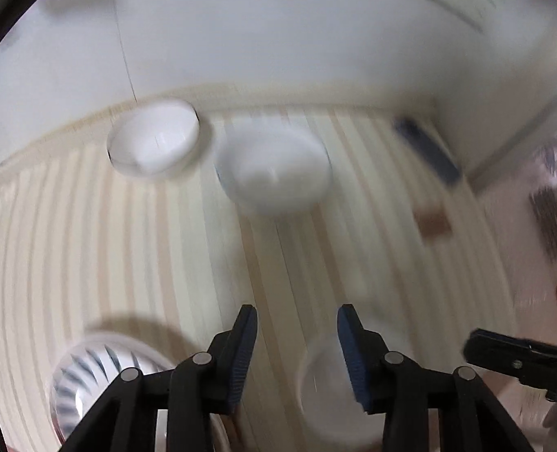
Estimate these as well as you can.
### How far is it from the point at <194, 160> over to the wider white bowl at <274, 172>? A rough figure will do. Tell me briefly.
My estimate is 0.11 m.

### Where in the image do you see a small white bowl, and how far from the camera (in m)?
<327, 396>, 0.21 m

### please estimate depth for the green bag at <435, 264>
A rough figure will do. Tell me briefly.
I don't see any green bag in this image.

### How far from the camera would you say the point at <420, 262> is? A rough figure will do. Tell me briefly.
About 0.29 m from the camera.

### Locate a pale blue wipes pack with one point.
I can't see the pale blue wipes pack here.

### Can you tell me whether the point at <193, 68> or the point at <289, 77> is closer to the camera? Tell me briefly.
It looks like the point at <193, 68> is nearer.

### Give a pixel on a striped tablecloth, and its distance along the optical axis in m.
<151, 254>, 0.25 m

